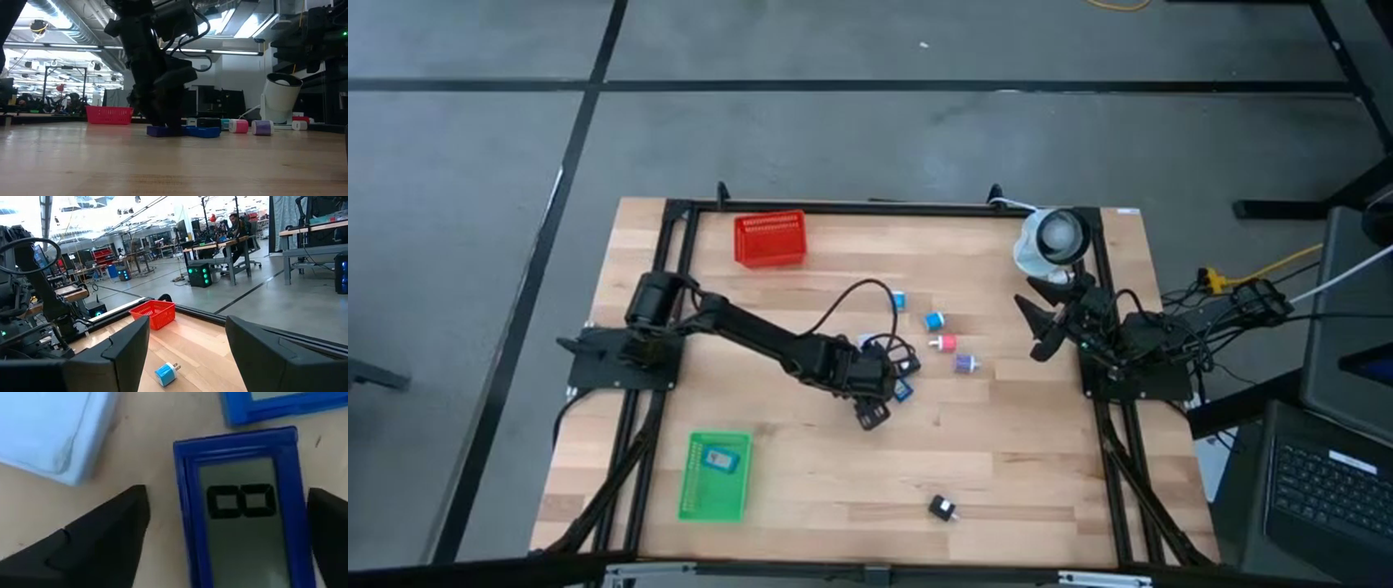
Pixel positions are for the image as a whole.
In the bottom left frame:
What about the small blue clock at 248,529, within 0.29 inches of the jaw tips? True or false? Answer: False.
